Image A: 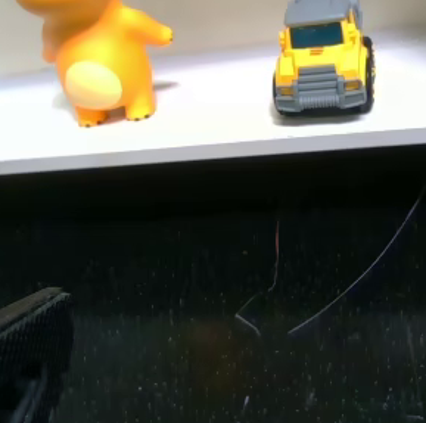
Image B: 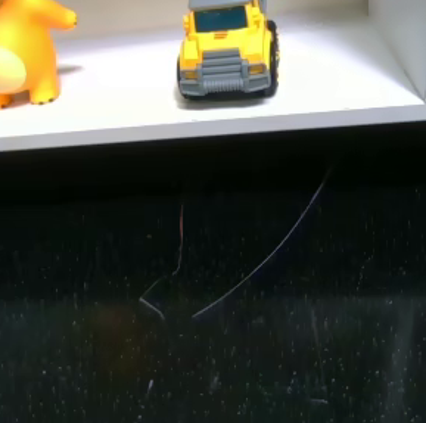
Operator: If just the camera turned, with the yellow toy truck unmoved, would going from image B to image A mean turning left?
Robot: yes
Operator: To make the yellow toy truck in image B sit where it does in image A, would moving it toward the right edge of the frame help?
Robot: yes
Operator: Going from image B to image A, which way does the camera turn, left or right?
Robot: left
